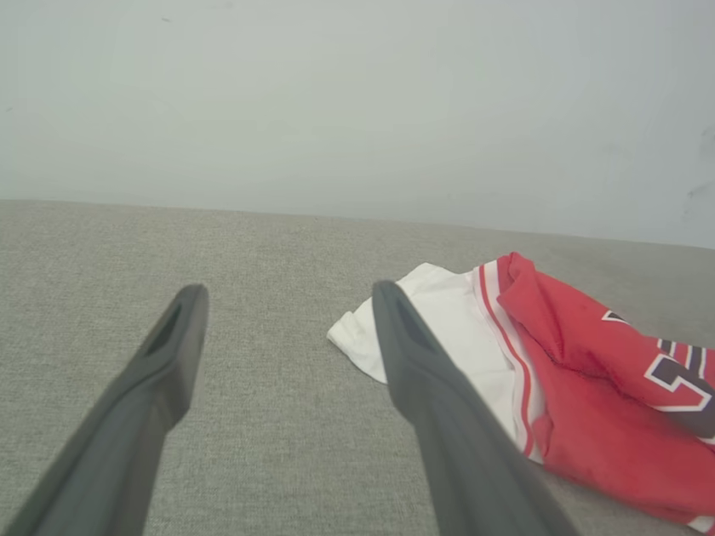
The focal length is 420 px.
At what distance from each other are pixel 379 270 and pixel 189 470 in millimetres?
220

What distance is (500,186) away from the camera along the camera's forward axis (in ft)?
2.218

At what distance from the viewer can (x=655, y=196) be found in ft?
2.434

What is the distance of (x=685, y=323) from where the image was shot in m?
0.376

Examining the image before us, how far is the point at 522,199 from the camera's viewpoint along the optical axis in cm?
69.7

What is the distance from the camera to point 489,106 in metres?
0.602

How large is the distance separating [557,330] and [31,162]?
2.133ft

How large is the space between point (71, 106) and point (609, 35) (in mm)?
719

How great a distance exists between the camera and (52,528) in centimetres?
4.7

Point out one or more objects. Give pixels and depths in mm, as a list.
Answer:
- garment (617,380): 243 mm

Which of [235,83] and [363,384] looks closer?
[363,384]

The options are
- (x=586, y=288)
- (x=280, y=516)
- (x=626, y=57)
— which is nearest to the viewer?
(x=280, y=516)

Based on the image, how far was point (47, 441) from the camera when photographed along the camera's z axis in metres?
0.181

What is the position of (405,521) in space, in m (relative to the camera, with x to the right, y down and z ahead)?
(0.021, 0.115, 0.190)

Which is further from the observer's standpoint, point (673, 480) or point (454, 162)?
point (454, 162)

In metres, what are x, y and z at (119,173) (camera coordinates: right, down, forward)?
(-0.335, -0.133, 0.550)

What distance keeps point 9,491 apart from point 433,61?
595 mm

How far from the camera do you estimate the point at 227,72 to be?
0.509 meters
